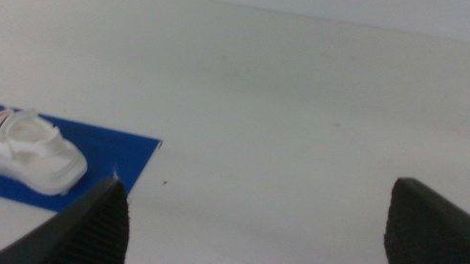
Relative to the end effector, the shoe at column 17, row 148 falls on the left.
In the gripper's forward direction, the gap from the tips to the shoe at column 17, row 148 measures 0.21 m.
